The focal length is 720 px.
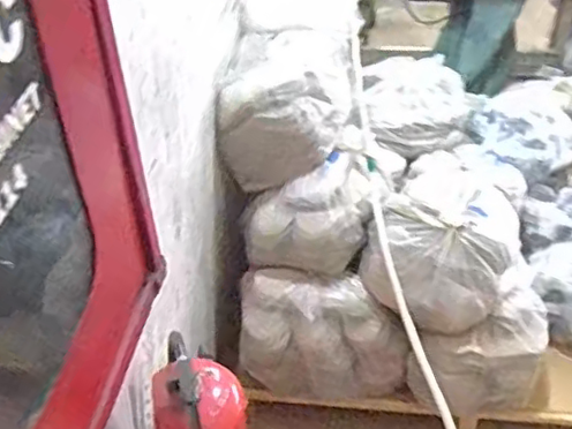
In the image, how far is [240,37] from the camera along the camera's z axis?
6.071 ft

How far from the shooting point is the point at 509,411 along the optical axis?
1669mm

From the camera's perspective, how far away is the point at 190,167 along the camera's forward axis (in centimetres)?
154.8

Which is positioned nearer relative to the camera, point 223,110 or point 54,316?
point 54,316

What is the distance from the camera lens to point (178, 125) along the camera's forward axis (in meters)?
1.419

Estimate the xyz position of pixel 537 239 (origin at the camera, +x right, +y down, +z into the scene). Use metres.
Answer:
(0.684, 0.067, 1.977)

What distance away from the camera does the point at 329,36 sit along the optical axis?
6.313 ft

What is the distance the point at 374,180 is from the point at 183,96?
0.512 m

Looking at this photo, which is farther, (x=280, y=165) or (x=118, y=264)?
(x=280, y=165)

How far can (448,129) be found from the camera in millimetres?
2029

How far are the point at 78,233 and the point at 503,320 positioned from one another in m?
1.294

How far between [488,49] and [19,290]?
2589mm

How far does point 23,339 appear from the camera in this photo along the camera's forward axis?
426 mm

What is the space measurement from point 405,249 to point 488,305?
0.217m

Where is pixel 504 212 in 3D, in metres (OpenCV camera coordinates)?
(0.516, -0.005, 1.717)

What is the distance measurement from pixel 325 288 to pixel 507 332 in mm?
409

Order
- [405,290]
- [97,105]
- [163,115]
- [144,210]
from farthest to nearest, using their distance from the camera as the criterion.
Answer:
[405,290] → [163,115] → [144,210] → [97,105]

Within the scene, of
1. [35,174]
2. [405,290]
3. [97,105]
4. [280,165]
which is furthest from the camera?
[280,165]

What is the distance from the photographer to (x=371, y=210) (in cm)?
166.5

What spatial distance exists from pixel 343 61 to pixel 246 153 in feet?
1.297

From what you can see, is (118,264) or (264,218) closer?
(118,264)

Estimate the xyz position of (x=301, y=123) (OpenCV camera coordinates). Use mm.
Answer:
(36, -210, 1659)

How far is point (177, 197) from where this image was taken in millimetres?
1456
